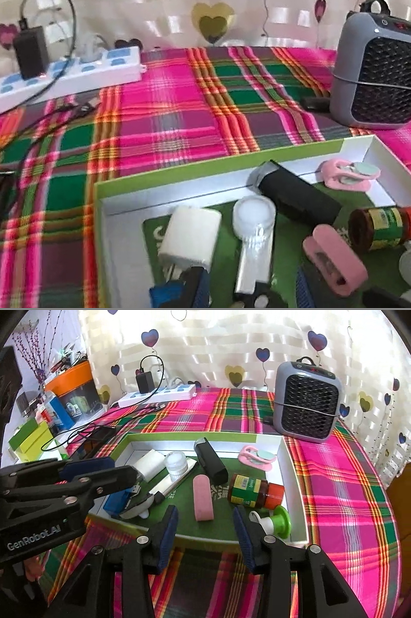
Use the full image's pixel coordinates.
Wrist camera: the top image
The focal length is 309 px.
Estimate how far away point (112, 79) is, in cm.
34.6
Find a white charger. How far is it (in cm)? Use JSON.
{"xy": [190, 238], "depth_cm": 18.7}
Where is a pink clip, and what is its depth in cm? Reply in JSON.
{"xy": [348, 173], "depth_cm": 24.3}
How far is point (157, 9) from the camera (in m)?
0.390
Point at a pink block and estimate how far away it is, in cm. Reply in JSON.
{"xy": [332, 258], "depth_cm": 18.3}
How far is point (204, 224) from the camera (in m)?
0.195
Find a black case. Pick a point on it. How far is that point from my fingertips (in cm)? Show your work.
Where the fingertips would meet: at (249, 275), depth ≈ 13.1 cm
Black case: at (298, 196), depth ≈ 21.4 cm
Forward = object depth - fingertip depth = 21.4 - 13.1 = 8.3 cm
Right of the fingertips ≈ 3.4 cm
Down from the fingertips ≈ -3.4 cm
Total distance = sqrt(forward^2 + right^2 + down^2) = sqrt(8.3^2 + 3.4^2 + (-3.4)^2) = 9.6 cm
